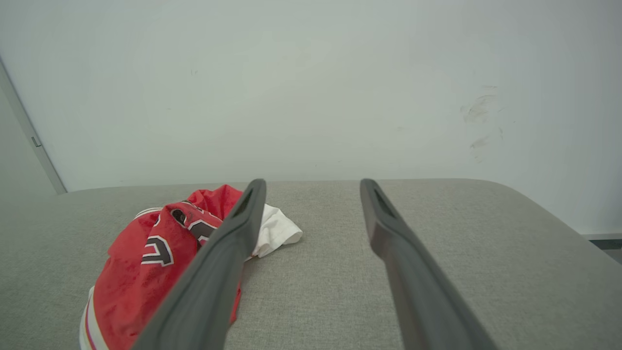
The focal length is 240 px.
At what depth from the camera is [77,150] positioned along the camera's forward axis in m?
0.782

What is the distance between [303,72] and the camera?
23.73 inches

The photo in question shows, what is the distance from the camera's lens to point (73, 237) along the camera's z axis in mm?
372

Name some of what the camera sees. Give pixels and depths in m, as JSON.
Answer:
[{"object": "garment", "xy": [151, 253], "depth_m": 0.205}]

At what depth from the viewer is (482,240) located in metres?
0.308

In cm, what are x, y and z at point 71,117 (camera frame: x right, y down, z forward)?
(-77.5, -18.0, 73.4)

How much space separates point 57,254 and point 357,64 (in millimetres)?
679

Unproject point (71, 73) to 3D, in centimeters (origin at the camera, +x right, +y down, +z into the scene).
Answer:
(-71.8, -30.0, 67.4)

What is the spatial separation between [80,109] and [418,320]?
1.031 metres

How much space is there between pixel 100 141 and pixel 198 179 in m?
0.353

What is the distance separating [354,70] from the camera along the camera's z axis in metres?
0.587

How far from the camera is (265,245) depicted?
0.295 m

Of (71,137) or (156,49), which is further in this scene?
(71,137)

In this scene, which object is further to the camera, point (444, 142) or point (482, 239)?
point (444, 142)

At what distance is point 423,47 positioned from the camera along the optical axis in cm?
55.0

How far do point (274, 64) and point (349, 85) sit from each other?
20.0cm

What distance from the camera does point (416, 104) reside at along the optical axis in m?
0.601

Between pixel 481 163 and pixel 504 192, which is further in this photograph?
pixel 481 163
